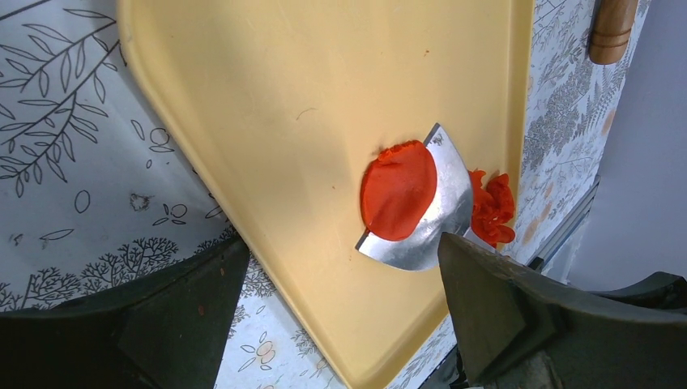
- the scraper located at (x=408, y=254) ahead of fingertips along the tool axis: 3.8 cm
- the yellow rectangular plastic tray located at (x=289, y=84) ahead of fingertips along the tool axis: 4.0 cm
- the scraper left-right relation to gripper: right
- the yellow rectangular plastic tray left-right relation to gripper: left
